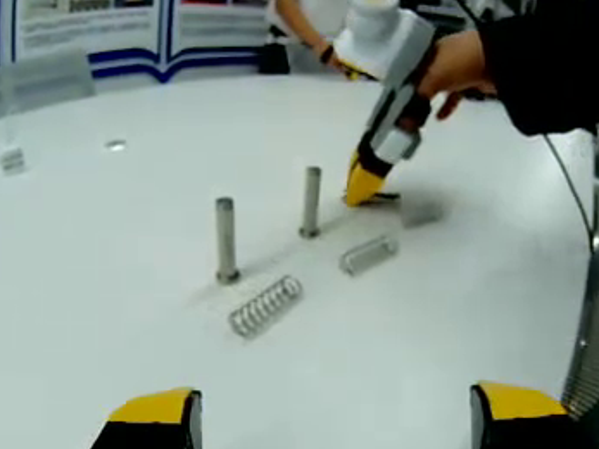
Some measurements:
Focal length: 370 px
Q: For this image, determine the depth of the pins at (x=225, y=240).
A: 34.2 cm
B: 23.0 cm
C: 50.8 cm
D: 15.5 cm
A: B
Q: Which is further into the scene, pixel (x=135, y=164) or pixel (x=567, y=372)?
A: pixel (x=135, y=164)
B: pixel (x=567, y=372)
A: A
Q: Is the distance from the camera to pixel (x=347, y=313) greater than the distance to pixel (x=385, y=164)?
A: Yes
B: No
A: B
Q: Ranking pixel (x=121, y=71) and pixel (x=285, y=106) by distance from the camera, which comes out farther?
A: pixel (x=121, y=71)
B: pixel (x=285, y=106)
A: A
